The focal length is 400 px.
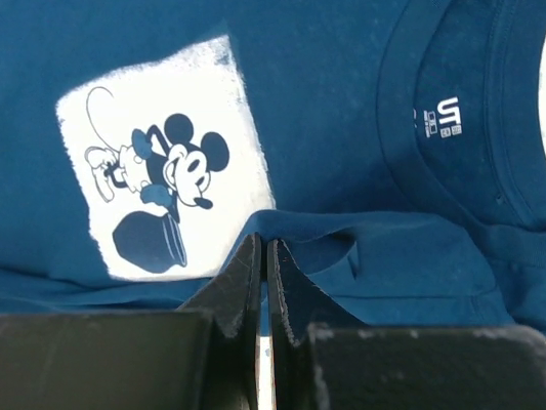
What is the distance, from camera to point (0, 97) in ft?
1.196

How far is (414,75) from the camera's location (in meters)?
0.232

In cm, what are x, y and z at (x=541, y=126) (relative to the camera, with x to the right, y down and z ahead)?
(14.7, -4.3, 22.0)

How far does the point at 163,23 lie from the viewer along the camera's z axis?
28.3cm

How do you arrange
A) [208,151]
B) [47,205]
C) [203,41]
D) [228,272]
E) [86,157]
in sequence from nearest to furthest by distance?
[228,272], [203,41], [208,151], [86,157], [47,205]

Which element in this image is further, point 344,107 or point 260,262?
point 344,107

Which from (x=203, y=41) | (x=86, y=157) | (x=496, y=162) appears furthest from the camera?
(x=86, y=157)

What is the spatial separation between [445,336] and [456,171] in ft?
0.750

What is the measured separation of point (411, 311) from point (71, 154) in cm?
30.6

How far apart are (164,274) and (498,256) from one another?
25.7 cm

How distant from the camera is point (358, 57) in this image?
24.2 centimetres

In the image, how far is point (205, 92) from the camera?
0.943ft

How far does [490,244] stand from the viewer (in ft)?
0.798

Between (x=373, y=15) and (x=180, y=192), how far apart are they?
0.617ft

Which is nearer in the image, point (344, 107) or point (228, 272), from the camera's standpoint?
point (228, 272)

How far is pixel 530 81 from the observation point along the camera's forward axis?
214 mm

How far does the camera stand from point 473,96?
224mm

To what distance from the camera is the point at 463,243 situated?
9.58 inches

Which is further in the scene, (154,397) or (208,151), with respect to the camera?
(208,151)

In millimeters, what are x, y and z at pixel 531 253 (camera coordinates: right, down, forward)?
(150, 28, 235)

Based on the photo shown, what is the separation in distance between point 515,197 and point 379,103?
0.314 ft

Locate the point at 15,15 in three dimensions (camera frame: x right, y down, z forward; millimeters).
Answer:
(-216, -159, 328)

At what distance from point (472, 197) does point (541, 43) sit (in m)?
0.088
